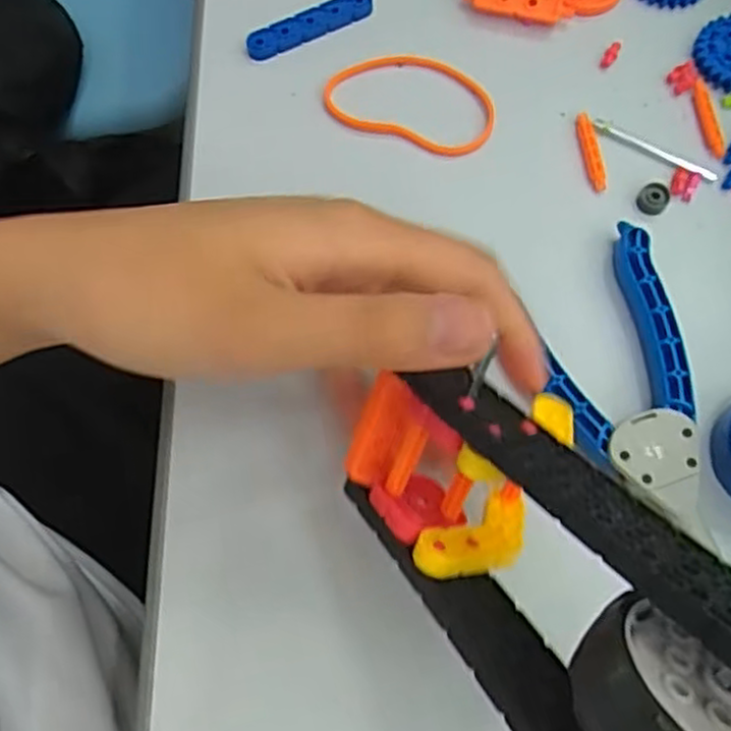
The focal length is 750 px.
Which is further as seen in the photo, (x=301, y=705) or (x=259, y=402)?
(x=259, y=402)

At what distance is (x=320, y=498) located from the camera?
0.894 feet

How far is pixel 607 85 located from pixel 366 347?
216 mm

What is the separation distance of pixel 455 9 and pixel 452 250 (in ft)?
0.60

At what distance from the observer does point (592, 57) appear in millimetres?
335

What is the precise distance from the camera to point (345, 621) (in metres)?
0.26

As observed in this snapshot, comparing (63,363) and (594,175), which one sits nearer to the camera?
(594,175)

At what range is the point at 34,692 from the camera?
1.045ft

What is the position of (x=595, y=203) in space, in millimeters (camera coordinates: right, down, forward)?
(96, -68, 311)

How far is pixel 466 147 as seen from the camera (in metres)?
0.32

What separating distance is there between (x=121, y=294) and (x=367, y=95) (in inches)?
7.14

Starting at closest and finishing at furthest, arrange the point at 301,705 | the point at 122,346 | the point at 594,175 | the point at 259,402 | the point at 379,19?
the point at 122,346 → the point at 301,705 → the point at 259,402 → the point at 594,175 → the point at 379,19

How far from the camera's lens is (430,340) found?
0.605ft

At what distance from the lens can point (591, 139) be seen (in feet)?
1.04

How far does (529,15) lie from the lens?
341 mm

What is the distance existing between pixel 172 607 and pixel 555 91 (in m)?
0.26

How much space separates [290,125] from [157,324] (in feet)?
0.56

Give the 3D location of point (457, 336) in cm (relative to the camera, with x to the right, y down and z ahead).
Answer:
(2.3, -0.7, 18.3)

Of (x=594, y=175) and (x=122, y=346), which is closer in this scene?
(x=122, y=346)

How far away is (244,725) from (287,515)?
70 millimetres

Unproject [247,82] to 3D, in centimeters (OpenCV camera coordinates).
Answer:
(-5.3, -12.8, 33.9)

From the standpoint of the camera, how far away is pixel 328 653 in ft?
0.83

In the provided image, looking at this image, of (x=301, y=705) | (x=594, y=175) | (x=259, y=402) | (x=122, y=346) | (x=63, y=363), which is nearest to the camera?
(x=122, y=346)
